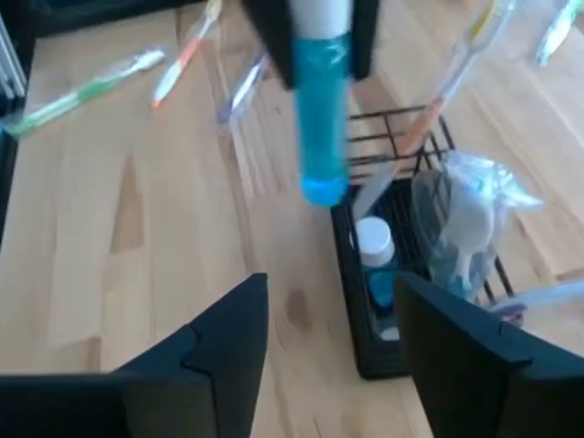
Distance of the surface at (169, 280) from the lens? Use centimeters. Just the number.
32.5
Range to the surface at (230, 105)? Use centimeters. Just the number.
41.8
Compute the depth of the surface at (428, 127) in camera coordinates. Use centimeters. Just the number.
25.4
From the camera, how far is the surface at (330, 27)? Use centimeters. Just the number.
12.5
The surface at (381, 86) or the surface at (371, 44), farther from camera?
surface at (381, 86)
I want to know how far the surface at (16, 173) is from the camera. Use centimeters. Just the number.
40.2
